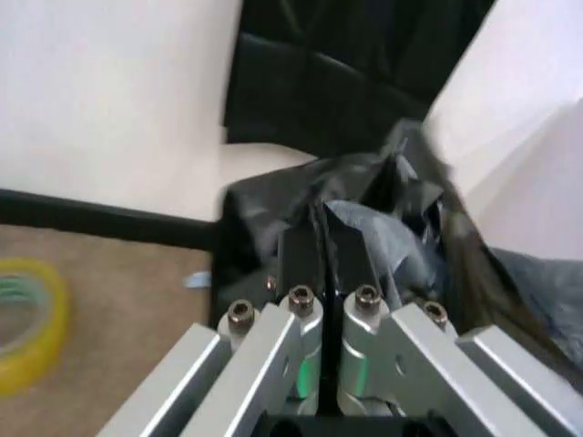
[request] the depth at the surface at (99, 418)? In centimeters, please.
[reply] 36.1 cm
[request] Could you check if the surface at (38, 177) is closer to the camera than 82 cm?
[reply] yes
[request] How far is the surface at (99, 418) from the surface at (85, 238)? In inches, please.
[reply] 8.5 in
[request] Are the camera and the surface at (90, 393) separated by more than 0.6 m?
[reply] no
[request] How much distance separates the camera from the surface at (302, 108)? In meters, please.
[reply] 0.428 m
